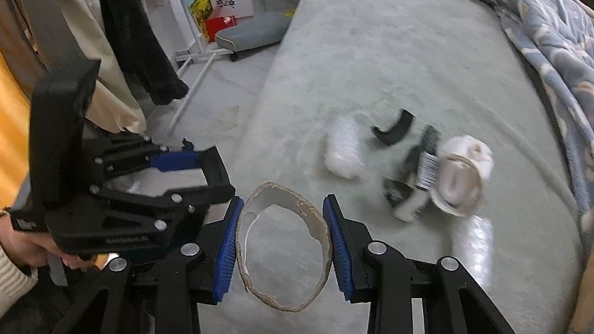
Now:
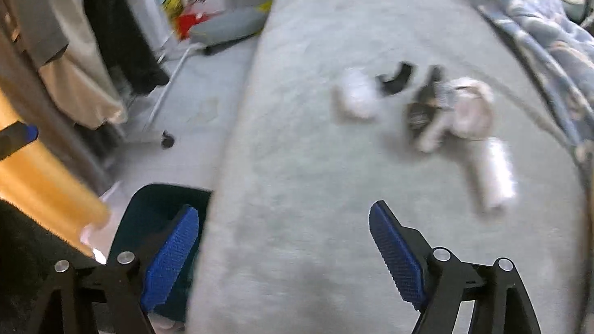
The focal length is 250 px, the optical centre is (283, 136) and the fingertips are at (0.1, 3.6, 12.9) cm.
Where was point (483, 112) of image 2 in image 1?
[473, 184]
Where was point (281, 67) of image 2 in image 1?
[281, 103]
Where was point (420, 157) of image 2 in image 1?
[398, 225]
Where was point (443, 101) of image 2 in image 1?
[421, 179]
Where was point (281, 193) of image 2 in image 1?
[253, 246]
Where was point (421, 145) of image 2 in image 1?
[399, 215]
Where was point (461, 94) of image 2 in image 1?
[450, 163]
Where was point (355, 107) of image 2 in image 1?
[337, 166]
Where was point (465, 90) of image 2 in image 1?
[455, 160]
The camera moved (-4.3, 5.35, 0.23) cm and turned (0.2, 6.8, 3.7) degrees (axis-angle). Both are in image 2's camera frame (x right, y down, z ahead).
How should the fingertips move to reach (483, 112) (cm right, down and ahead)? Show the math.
In image 1: (473, 184)
Lens distortion: too large to triangulate
Estimated depth ≈ 17.3 cm
Right of the camera ≈ 18.2 cm
Down from the camera ≈ -2.2 cm
Offset = (right, down, depth) - fingertips = (18.2, -2.2, 17.3) - (0.1, 3.6, 12.9) = (18.1, -5.8, 4.4) cm
Would the fingertips close on that exact spot? no
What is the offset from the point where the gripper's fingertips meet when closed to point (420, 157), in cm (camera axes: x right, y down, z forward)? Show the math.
In image 1: (398, 225)
Lens distortion: too large to triangulate
Estimated depth ≈ 19.9 cm
Right of the camera ≈ 12.3 cm
Down from the camera ≈ 1.9 cm
Offset = (right, down, depth) - fingertips = (12.3, 1.9, 19.9) - (0.1, 3.6, 12.9) = (12.2, -1.7, 7.0) cm
Would the fingertips close on that exact spot? no
